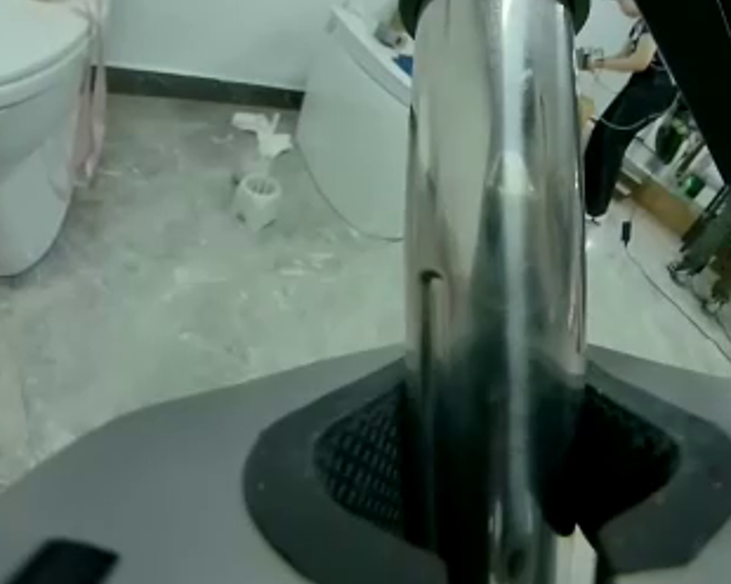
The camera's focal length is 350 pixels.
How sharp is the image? Rather soft and blurry
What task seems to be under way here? Possibly tidying or cleaning a bathroom
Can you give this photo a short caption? Gripper camera view of a bathroom floor
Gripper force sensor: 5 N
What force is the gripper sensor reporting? The gripper force sensor reads 5 N.
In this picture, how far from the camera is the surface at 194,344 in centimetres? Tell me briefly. 70.9 centimetres, roughly.
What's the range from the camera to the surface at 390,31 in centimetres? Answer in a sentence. The surface at 390,31 sits about 84.6 centimetres away.
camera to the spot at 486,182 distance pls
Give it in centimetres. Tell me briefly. Approximately 6.7 centimetres.
